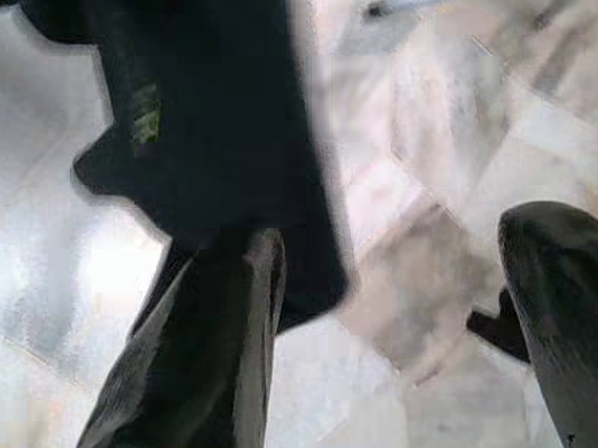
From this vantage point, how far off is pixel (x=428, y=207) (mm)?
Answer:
1013
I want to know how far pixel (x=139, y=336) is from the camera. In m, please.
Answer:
0.067
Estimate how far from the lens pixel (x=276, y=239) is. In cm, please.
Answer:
9.3
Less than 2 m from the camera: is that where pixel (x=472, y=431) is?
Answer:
Yes
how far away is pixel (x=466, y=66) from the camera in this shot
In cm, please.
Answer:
102.8
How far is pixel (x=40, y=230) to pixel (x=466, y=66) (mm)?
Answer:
800
